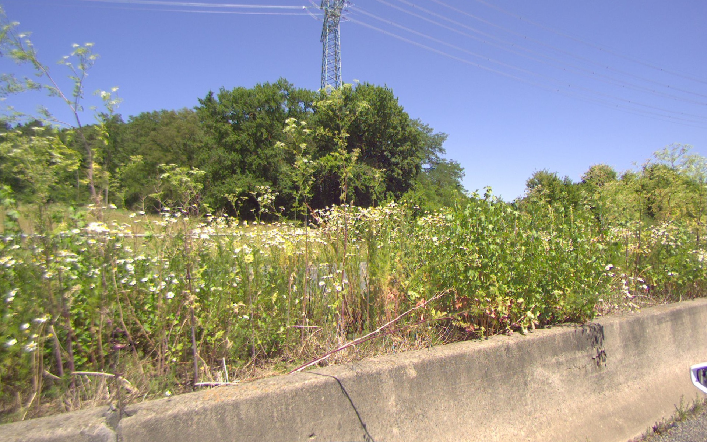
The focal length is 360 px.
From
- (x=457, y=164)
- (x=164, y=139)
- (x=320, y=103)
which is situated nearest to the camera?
(x=320, y=103)

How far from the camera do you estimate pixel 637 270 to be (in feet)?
12.9

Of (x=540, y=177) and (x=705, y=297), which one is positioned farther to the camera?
(x=540, y=177)

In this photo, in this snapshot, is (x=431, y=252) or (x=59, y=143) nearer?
(x=59, y=143)

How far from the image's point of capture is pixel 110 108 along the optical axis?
1.95 m

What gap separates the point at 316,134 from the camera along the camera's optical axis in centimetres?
211

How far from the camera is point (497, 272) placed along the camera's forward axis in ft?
9.15

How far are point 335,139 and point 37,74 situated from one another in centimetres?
162

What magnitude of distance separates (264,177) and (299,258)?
159 feet

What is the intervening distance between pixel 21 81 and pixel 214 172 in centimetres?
4361

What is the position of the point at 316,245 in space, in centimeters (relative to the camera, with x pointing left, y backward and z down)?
(30, -277, 16)

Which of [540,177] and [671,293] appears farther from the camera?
[540,177]

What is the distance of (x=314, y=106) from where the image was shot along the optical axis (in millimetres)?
1939

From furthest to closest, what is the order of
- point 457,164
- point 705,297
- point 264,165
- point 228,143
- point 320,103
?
point 457,164 > point 264,165 > point 228,143 > point 705,297 > point 320,103

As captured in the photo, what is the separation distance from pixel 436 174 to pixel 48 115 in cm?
5773

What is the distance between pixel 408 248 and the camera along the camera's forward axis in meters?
3.72

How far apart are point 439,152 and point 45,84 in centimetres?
6593

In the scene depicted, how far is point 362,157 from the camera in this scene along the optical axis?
46907 millimetres

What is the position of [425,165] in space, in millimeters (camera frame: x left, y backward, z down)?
(-12719, -66926, -10321)

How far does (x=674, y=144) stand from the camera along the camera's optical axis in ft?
15.1

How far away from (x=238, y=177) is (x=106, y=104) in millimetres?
41154

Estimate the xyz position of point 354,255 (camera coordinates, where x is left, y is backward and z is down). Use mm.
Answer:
(12, -2558, 218)

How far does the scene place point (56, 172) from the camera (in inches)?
78.3
